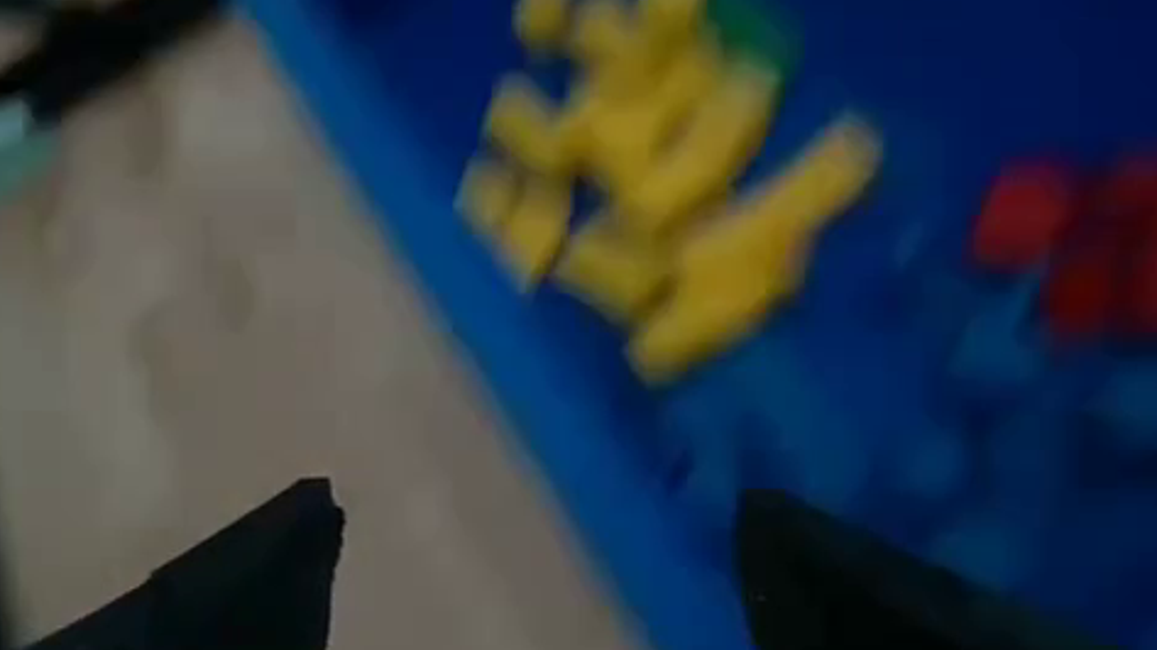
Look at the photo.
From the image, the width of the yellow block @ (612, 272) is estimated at four centimetres.
